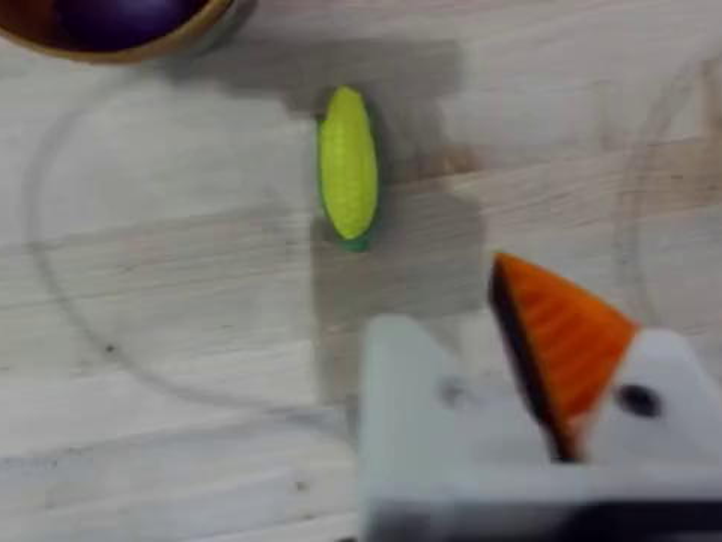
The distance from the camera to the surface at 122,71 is 33 cm.
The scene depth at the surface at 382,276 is 36 cm.
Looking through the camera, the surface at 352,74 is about 34 cm away.
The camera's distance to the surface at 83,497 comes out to 36 cm.
